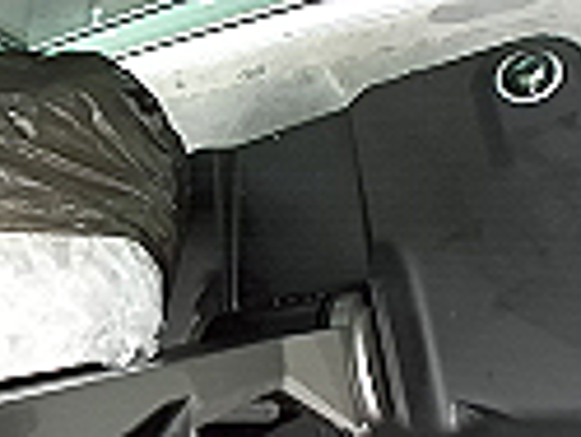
Estimate depth: the point at (508, 118).
Answer:
0.428m.
Taking the point at (72, 304) as the reference, how far behind it is the point at (569, 188) in depth?
Answer:
0.078m.
Distance of the point at (25, 72) from the lens?
Answer:
0.361m.
Can you tell how far the point at (178, 406) is from the camera?
Answer:
0.138m.
Would you say the point at (67, 318) sits under 0.2m away from the camera?
Answer:
No.
For this image, determine the depth of the point at (546, 188).
Answer:
0.411m.
Determine the distance from the point at (178, 406) to the point at (72, 304).
Answer:
0.230m.
